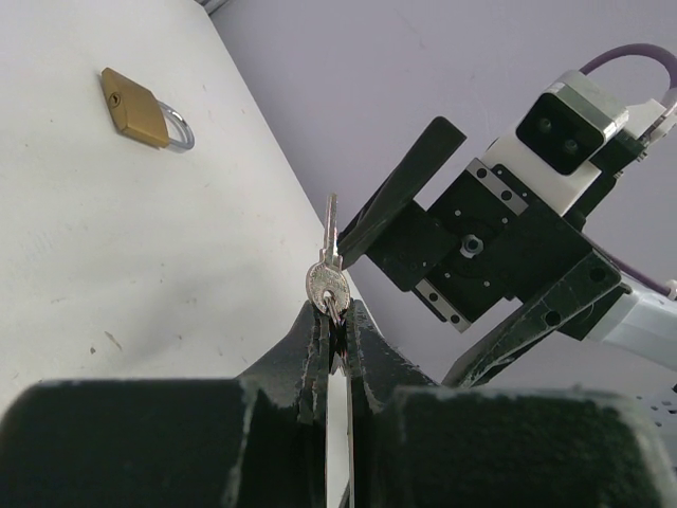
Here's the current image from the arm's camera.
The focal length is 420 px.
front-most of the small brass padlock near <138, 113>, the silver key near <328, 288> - The silver key.
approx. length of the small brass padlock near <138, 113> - 3.9 in.
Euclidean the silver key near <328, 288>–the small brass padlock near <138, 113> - 13.4 in.
